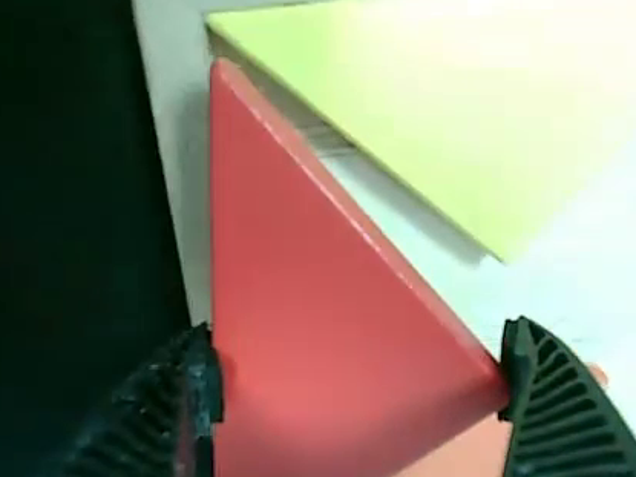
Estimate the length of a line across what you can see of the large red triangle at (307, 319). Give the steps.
Real span ≈ 4.3 cm
Edge pixels: (213, 321), (457, 318)
Span in pixels = √((457 - 213)² + (321 - 318)²) = 244 px
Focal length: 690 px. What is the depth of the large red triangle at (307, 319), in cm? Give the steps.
Depth = focal length · real span / span in pixels = 690 · 4.3 / 244 = 12.2 cm
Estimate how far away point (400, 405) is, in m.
0.12
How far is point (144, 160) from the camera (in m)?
0.12
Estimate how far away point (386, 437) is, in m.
0.13
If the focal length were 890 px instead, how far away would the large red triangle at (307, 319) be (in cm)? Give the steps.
Depth = focal length · real span / span in pixels = 890 · 4.3 / 244 = 15.7 cm
